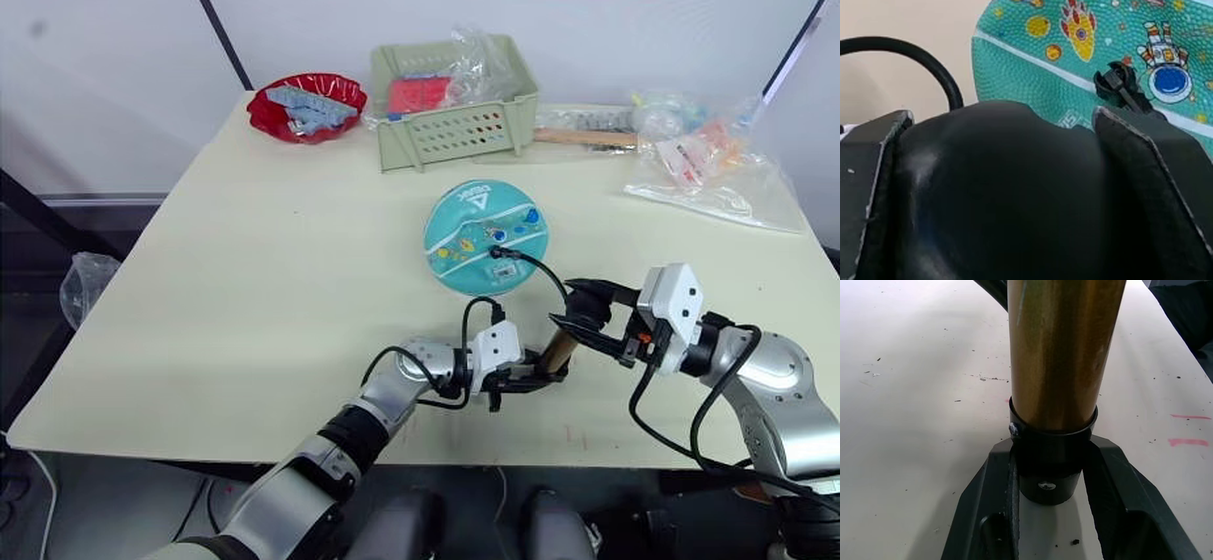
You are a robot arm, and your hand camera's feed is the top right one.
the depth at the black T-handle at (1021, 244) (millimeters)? 69 mm
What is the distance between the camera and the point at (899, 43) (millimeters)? 199 mm
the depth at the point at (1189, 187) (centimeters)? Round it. 7 cm
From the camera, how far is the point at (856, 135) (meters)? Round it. 0.08 m
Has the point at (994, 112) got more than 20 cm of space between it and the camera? no
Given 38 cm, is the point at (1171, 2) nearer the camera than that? yes
